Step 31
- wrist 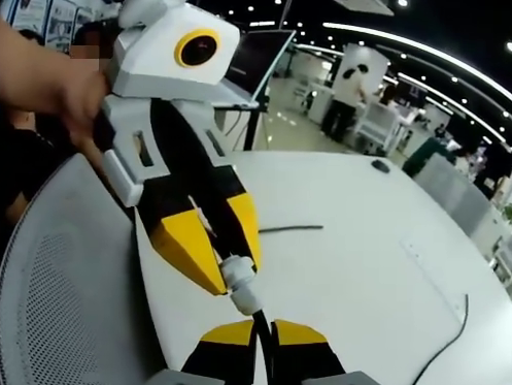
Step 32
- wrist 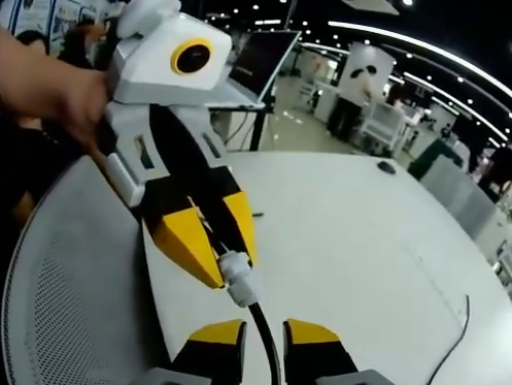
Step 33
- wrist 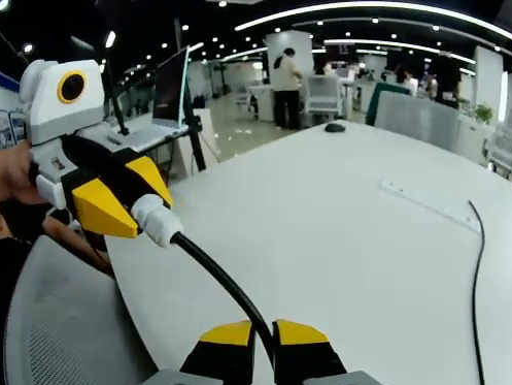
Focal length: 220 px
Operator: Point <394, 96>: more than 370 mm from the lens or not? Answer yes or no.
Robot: yes
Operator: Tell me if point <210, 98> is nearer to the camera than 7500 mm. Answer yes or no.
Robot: yes
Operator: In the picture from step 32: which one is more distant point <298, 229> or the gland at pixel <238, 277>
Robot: My answer is point <298, 229>.
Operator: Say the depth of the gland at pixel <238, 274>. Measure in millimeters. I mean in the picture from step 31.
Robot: The depth is 104 mm.
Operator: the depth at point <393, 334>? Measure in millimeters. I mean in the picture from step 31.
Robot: Its depth is about 263 mm.
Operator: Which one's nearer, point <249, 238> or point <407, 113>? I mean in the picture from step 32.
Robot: I'd say point <249, 238>.
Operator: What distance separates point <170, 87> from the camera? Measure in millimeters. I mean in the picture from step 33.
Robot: Somewhere near 599 mm.
